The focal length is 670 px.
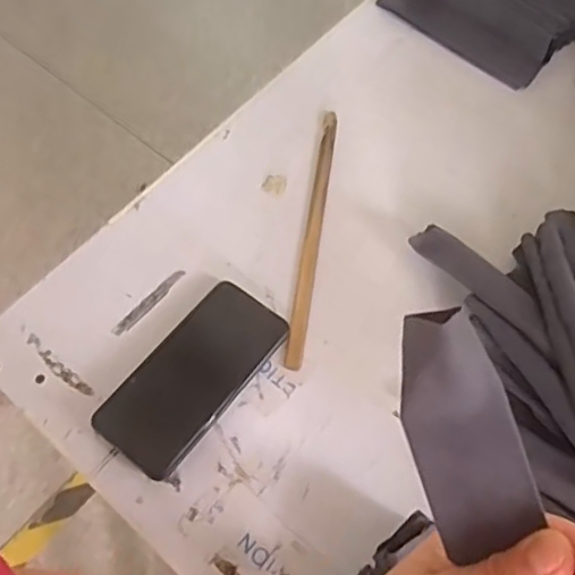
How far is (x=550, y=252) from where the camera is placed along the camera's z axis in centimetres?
55.2

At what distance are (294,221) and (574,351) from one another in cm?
26.7

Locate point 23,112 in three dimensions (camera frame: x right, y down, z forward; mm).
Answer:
(-685, -453, 1738)

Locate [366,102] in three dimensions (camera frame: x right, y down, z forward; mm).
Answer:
(81, -190, 686)

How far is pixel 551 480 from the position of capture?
1.580 ft

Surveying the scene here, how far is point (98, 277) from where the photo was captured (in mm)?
604

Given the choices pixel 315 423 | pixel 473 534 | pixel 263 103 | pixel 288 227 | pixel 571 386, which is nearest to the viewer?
pixel 473 534

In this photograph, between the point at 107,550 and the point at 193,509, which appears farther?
the point at 107,550

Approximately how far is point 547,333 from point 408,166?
0.220 metres

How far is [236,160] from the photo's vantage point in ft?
2.157

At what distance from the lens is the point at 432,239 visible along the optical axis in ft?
1.902

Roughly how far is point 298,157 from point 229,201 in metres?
0.082

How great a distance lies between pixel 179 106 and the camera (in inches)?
70.55

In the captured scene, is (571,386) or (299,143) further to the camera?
(299,143)

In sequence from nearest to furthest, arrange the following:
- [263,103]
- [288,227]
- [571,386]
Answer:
[571,386]
[288,227]
[263,103]

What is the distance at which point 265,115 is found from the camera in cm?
68.0

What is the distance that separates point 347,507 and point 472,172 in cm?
33.7

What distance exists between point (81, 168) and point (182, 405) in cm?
131.0

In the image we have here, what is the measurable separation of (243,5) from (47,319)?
156.8cm

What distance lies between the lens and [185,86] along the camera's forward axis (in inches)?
71.58

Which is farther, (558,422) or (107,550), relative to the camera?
(107,550)

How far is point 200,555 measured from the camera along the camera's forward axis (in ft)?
1.648

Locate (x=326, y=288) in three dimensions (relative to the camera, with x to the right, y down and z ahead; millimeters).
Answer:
(34, 1, 593)
